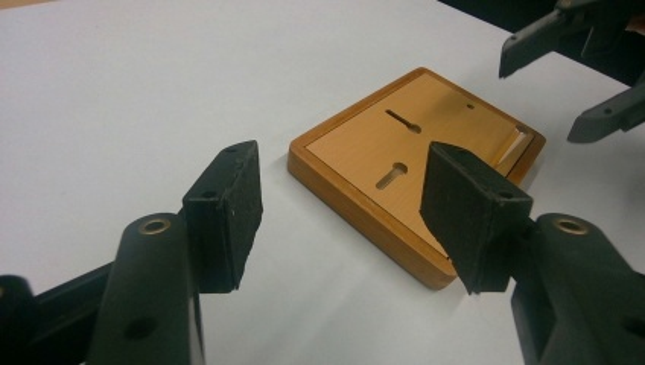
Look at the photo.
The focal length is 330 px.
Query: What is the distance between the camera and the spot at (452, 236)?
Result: 9.1 cm
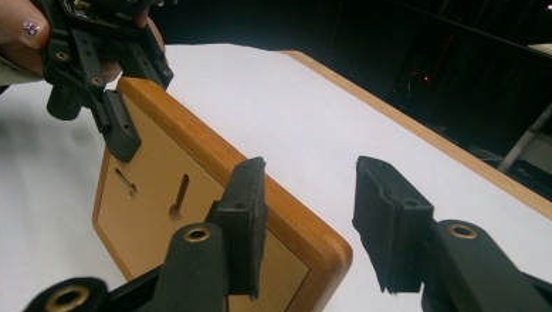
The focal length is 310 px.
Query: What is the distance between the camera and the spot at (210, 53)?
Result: 57.3 cm
